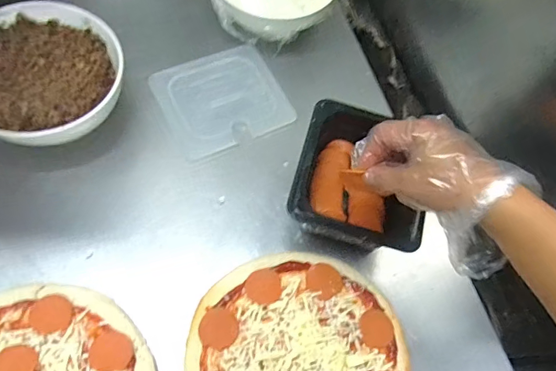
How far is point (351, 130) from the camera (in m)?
0.49
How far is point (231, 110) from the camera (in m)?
0.61
